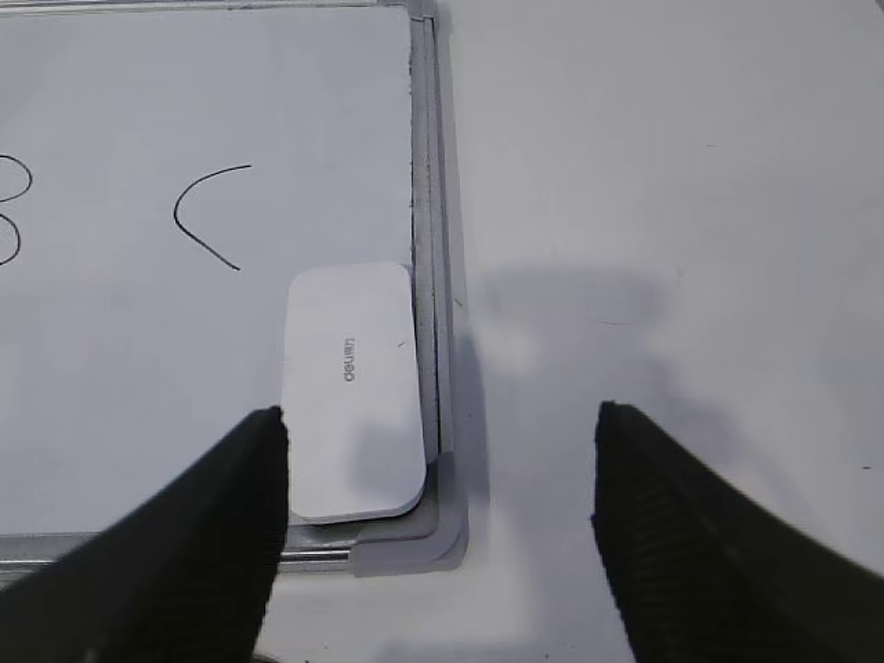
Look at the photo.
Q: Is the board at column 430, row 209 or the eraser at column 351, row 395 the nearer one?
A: eraser
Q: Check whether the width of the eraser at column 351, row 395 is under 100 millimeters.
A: yes
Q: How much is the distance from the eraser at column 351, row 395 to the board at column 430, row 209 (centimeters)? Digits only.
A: 15
